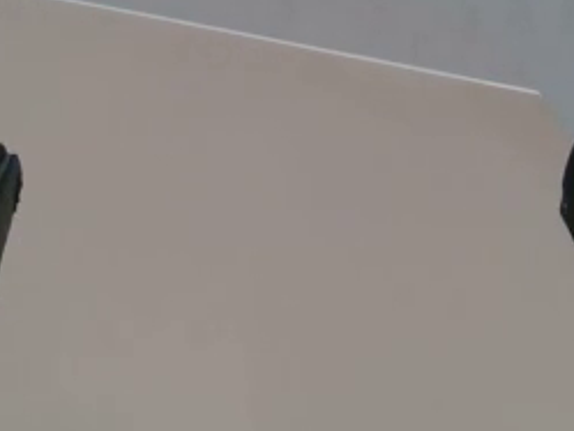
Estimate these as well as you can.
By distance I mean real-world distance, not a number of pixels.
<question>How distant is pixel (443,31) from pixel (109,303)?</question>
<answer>21.3 in</answer>
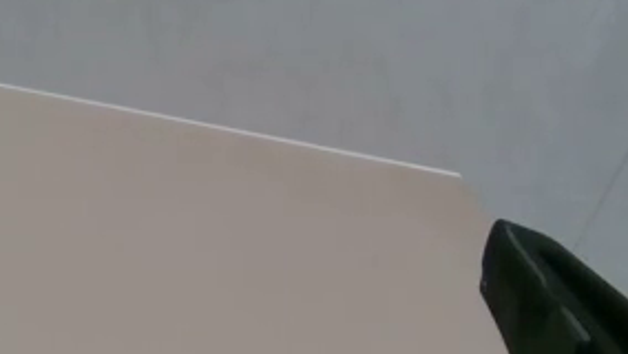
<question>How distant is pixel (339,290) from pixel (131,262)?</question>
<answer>5.7 in</answer>
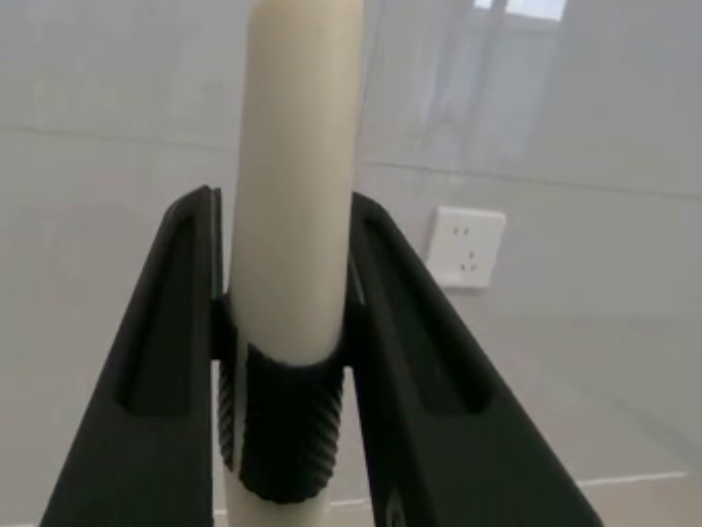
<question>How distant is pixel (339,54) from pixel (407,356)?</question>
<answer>1.4 in</answer>
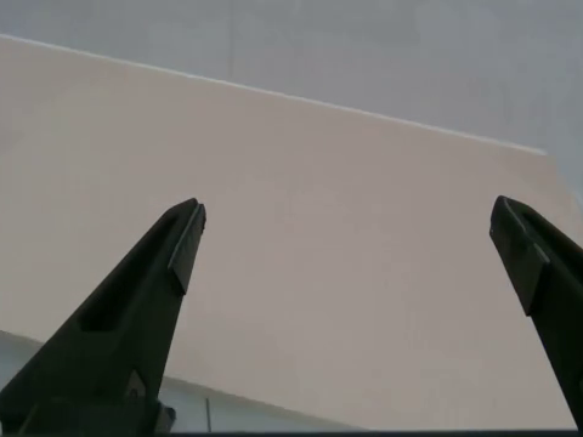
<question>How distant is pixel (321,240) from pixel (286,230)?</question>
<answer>1.5 in</answer>
